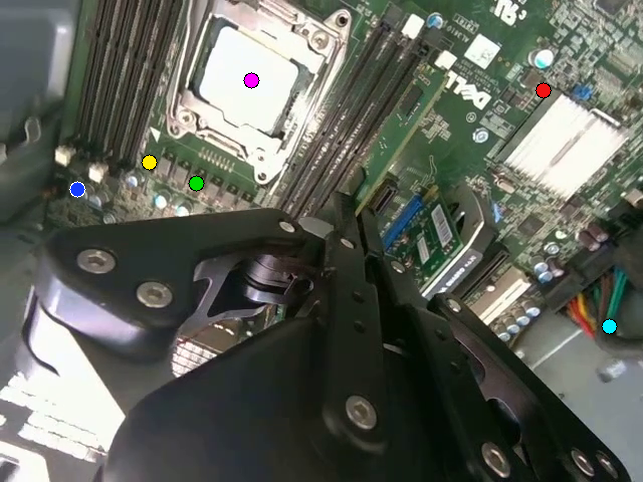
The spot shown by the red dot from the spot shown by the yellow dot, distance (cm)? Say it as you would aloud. Twenty-two centimetres
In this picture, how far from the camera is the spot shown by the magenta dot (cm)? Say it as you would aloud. Twenty centimetres
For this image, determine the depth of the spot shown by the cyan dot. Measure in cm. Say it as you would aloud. Twenty-one centimetres
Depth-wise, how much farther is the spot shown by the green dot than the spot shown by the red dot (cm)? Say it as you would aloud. Four centimetres
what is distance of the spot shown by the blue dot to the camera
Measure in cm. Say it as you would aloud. Twenty-five centimetres
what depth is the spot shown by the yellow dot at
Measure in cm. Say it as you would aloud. Twenty-four centimetres
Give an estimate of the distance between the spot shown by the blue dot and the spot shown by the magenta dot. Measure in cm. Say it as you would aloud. Thirteen centimetres
